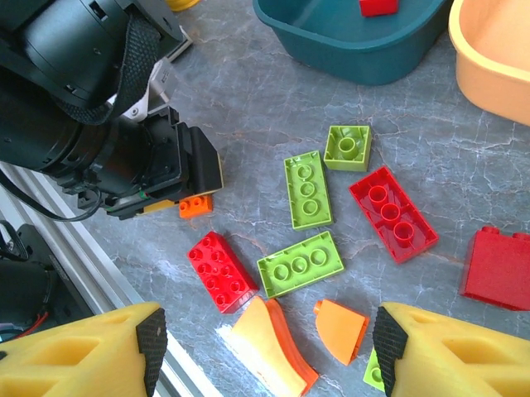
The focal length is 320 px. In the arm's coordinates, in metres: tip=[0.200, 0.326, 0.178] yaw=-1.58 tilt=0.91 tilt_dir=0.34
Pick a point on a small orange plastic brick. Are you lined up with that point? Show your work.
Small orange plastic brick: at (341, 327)
Where the gripper would land if it went straight down: (352, 320)
Offset right in the picture: about -0.007 m
Offset up in the picture: about -0.003 m
Picture right, in the arm's axes = (cos(yaw), sin(yaw)) = (cos(-1.58), sin(-1.58)) = (-0.009, -1.000)
Picture up, in the arm's axes = (-sin(yaw), cos(yaw)) = (1.000, -0.009)
Move = offset right * picture right + offset up * picture up = -0.007 * (-0.009, -1.000) + (-0.003) * (1.000, -0.009) = (-0.003, 0.007) m
New position = tip + move = (0.200, 0.326) + (-0.003, 0.007) = (0.197, 0.333) m
Length of the move = sqrt((-0.003)^2 + 0.007^2) = 0.008 m
Lined up (within 0.02 m)? 0.008 < 0.02, so yes
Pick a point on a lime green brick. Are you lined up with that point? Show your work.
Lime green brick: at (349, 145)
Where the gripper would land if it went straight down: (352, 320)
Offset right in the picture: about 0.008 m
Offset up in the picture: about 0.134 m
Picture right, in the arm's axes = (cos(yaw), sin(yaw)) = (cos(-1.58), sin(-1.58)) = (-0.009, -1.000)
Picture up, in the arm's axes = (-sin(yaw), cos(yaw)) = (1.000, -0.009)
Move = offset right * picture right + offset up * picture up = 0.008 * (-0.009, -1.000) + 0.134 * (1.000, -0.009) = (0.134, -0.009) m
New position = tip + move = (0.200, 0.326) + (0.134, -0.009) = (0.334, 0.317) m
Length of the move = sqrt(0.134^2 + (-0.009)^2) = 0.134 m
Lined up (within 0.02 m)? 0.134 >= 0.02, so no
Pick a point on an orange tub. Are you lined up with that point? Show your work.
Orange tub: at (489, 29)
Where the gripper would land if it went straight down: (352, 320)
Offset right in the picture: about 0.125 m
Offset up in the picture: about 0.217 m
Picture right, in the arm's axes = (cos(yaw), sin(yaw)) = (cos(-1.58), sin(-1.58)) = (-0.009, -1.000)
Picture up, in the arm's axes = (-sin(yaw), cos(yaw)) = (1.000, -0.009)
Move = offset right * picture right + offset up * picture up = 0.125 * (-0.009, -1.000) + 0.217 * (1.000, -0.009) = (0.216, -0.127) m
New position = tip + move = (0.200, 0.326) + (0.216, -0.127) = (0.416, 0.199) m
Length of the move = sqrt(0.216^2 + (-0.127)^2) = 0.251 m
Lined up (within 0.02 m)? 0.251 >= 0.02, so no
